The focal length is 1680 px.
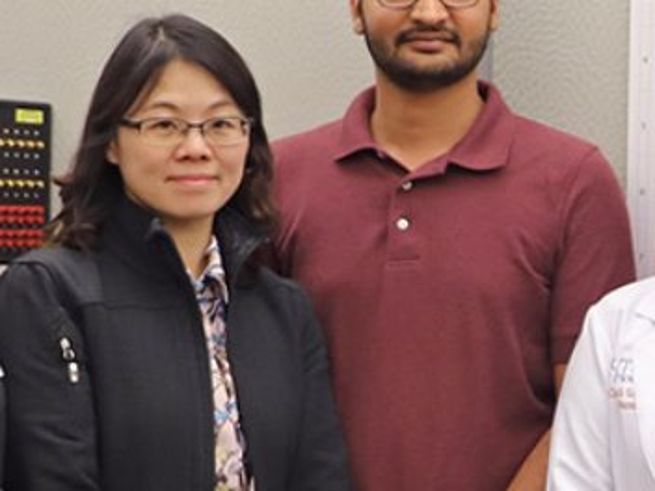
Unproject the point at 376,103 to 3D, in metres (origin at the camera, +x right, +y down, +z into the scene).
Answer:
(0.07, -0.21, 2.48)

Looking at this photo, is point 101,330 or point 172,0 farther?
point 172,0

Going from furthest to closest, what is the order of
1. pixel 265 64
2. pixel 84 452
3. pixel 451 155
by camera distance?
pixel 265 64, pixel 451 155, pixel 84 452

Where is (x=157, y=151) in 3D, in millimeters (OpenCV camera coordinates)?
(-201, -112, 2097)

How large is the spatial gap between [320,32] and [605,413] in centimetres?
95

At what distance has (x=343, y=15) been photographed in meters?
2.80

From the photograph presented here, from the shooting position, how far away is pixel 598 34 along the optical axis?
258cm

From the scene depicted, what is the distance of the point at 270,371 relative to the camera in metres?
2.13

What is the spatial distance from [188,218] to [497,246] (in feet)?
1.46

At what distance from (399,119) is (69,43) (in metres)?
0.88

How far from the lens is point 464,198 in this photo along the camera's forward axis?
7.71ft

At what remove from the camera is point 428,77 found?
2.36 metres

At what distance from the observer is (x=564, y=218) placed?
92.5 inches

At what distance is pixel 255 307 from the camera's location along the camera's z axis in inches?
85.3

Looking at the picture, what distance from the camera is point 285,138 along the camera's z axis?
2.69 m

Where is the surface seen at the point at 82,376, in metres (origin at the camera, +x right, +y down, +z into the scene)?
(-0.28, 0.15, 2.02)

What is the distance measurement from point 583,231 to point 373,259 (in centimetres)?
30

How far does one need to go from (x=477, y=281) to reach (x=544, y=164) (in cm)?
21

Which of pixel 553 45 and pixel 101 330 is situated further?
pixel 553 45

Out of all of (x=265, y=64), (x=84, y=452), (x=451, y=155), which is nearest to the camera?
(x=84, y=452)

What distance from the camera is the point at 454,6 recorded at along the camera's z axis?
2372mm

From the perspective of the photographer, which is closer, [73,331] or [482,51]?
[73,331]

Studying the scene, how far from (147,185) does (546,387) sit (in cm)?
64
